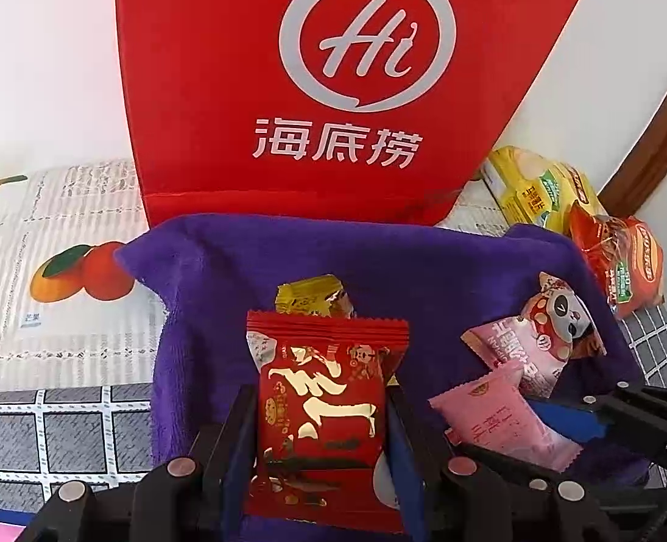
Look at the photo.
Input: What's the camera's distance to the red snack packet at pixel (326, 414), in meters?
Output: Somewhere near 0.101 meters.
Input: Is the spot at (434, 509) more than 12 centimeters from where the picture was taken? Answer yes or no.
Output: No
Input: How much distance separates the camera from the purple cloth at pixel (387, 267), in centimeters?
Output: That's 25.4 centimeters.
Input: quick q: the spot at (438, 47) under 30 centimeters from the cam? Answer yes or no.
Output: Yes
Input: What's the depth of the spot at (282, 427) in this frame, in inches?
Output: About 3.9 inches from the camera.
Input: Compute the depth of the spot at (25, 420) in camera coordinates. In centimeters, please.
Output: 14.3 centimeters, roughly.
